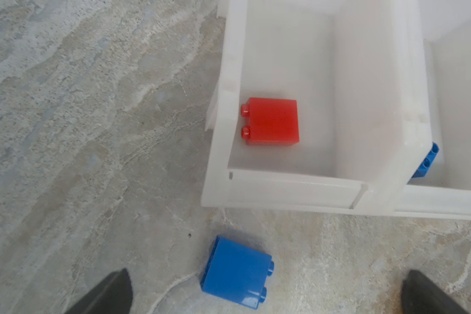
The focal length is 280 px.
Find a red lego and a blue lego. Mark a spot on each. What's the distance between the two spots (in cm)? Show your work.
Red lego: at (270, 116), depth ≈ 21.0 cm
Blue lego: at (239, 269), depth ≈ 18.2 cm
Difference in the image plane ≈ 9.4 cm
Depth difference = 21.0 − 18.2 = 2.8 cm
Straight-line distance = √(difference in the image plane² + depth difference²) = √(9.4² + 2.8²) = 9.8 cm
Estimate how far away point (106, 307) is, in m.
0.080
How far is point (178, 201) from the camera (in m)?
0.195
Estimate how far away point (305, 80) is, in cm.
24.5
